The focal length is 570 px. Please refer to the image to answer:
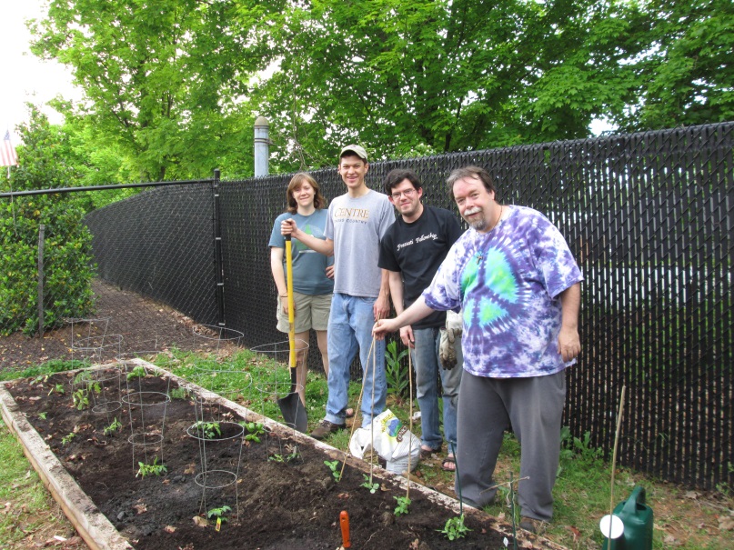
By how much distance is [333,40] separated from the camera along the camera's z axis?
408 inches

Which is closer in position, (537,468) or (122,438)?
(537,468)

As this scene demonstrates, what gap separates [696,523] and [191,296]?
6.87 meters

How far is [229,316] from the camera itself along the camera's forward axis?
7398mm

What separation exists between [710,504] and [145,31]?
581 inches

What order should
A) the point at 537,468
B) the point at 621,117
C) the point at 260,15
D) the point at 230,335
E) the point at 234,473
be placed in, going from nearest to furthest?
the point at 537,468, the point at 234,473, the point at 230,335, the point at 621,117, the point at 260,15

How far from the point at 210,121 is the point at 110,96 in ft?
17.5

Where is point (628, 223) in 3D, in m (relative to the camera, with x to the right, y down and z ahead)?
(1.61, -0.32, 3.51)

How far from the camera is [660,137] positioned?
3342 millimetres

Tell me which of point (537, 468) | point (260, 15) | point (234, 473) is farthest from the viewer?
point (260, 15)

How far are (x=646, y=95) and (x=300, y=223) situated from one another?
7.13 m

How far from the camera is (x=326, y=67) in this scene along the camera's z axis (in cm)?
1083

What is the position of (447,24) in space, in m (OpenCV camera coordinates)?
(1.36, -4.26, 9.66)

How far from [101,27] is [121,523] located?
1572 cm

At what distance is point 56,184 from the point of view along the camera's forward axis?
783 centimetres

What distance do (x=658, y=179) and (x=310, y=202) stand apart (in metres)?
2.43

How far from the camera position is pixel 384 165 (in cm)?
516

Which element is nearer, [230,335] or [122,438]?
[122,438]

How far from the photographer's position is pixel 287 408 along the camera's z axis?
4008 millimetres

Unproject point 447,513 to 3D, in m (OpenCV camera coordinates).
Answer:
(0.37, 1.09, 2.60)

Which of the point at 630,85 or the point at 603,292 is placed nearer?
the point at 603,292

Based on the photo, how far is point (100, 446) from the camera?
378cm

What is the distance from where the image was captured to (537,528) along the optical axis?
8.55 feet
